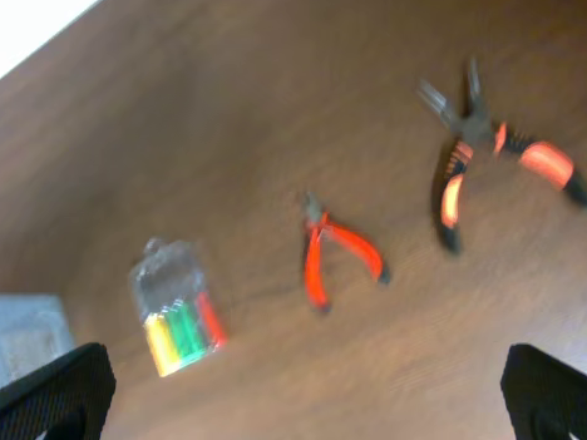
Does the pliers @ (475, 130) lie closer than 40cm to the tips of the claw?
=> Yes.
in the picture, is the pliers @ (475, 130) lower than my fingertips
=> No.
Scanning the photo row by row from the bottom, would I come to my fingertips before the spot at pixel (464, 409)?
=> No.
